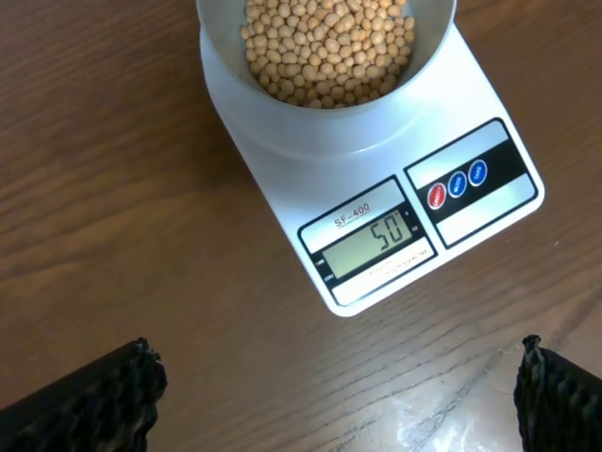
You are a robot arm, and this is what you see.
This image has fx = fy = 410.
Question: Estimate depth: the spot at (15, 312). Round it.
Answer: 28 centimeters.

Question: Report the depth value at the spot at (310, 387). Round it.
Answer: 26 centimeters.

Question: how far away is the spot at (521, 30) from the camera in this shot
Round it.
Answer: 26 centimeters.

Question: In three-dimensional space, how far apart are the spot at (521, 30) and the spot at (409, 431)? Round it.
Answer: 27 centimeters.

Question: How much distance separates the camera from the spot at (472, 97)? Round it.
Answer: 24 centimeters.

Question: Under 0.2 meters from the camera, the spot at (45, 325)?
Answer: No.

